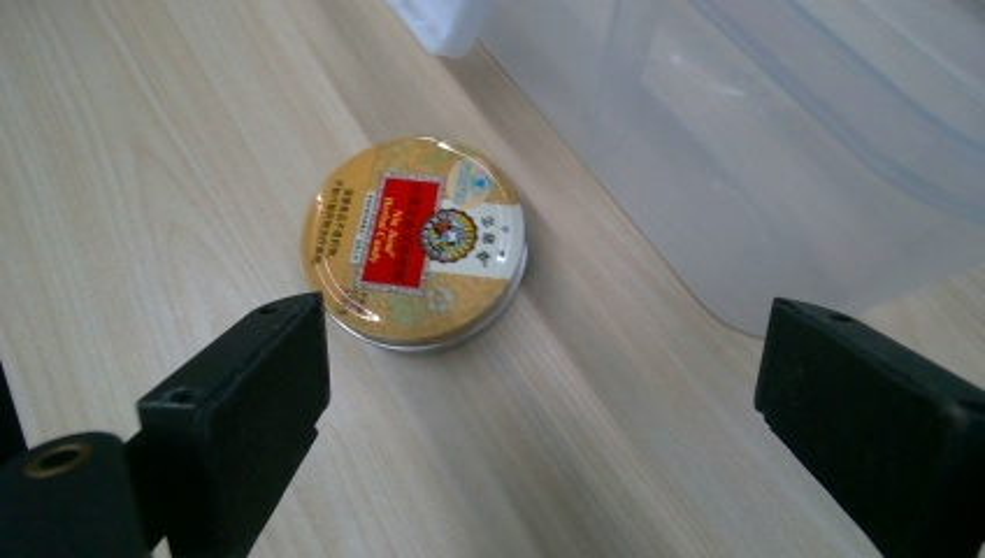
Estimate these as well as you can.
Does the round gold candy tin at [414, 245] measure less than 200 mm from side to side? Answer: Yep
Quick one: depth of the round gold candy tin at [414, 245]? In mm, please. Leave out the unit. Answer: 154
